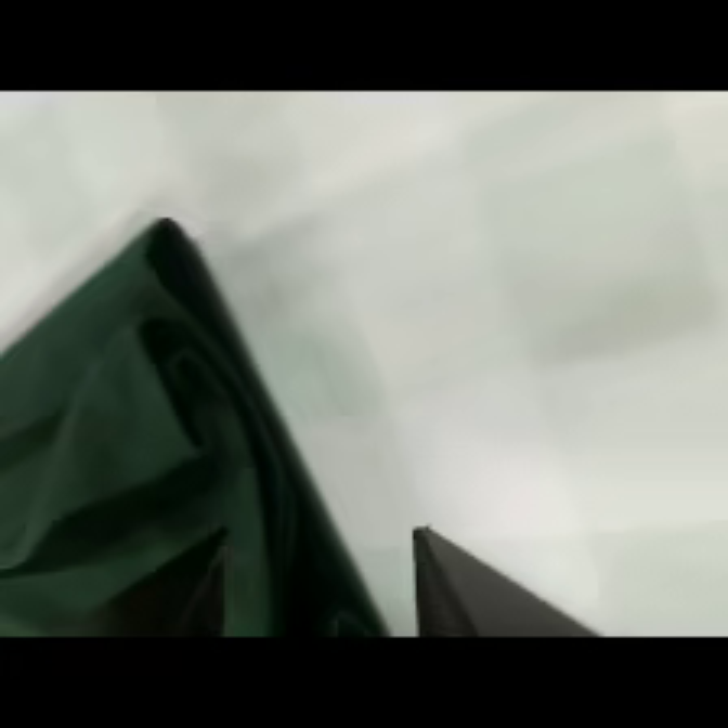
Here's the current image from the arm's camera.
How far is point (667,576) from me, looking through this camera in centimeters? 18.1 centimeters
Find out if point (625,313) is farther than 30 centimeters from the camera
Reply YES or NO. NO
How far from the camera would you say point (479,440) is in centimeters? 19.8 centimeters
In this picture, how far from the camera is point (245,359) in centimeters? 23.5 centimeters
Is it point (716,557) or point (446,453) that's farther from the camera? point (446,453)
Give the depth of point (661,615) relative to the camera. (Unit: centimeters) 18.5 centimeters
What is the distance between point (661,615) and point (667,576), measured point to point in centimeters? 1.2 centimeters
